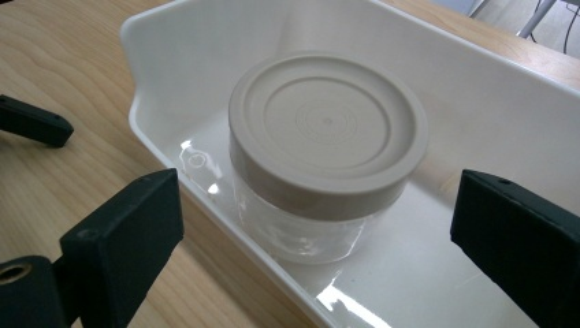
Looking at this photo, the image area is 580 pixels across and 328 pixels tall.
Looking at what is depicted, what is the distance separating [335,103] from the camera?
0.129 meters

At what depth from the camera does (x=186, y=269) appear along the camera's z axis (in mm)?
166

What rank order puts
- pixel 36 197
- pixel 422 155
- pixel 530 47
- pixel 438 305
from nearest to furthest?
pixel 422 155 < pixel 438 305 < pixel 36 197 < pixel 530 47

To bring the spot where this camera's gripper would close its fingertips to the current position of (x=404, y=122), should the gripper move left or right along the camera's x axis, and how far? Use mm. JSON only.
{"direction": "right", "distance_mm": 37}

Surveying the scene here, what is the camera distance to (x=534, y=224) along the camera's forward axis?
6.7 cm

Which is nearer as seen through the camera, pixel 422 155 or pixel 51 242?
pixel 422 155

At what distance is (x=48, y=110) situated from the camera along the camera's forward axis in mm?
231

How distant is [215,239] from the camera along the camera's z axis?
17.8cm

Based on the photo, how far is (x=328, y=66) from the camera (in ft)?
0.459

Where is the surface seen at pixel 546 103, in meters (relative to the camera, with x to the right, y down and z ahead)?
(0.126, -0.030, 0.145)

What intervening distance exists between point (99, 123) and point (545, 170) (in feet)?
0.957

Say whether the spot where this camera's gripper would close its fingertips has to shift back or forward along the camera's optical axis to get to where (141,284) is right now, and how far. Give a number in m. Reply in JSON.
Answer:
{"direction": "back", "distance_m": 0.041}

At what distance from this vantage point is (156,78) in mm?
174

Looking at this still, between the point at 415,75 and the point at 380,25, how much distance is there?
0.038 meters

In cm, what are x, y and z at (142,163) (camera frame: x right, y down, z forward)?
(-10.2, 0.0, 20.7)

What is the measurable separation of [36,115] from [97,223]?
17.8 cm

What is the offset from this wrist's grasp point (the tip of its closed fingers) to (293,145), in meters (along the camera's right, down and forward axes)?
(-0.007, -0.013, 0.001)

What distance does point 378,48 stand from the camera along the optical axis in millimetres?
190

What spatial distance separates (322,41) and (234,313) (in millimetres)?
188

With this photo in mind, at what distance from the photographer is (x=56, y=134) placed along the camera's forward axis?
198mm

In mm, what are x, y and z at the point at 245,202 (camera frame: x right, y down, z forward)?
(-21, 19, 142)

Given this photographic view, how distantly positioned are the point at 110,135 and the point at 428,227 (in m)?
0.232

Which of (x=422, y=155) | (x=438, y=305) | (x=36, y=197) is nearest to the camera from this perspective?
(x=422, y=155)

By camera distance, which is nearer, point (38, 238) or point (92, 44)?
point (38, 238)

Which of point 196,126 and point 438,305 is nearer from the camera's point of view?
point 438,305

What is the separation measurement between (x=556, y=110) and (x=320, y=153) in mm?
124

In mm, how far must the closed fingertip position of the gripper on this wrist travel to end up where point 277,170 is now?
19
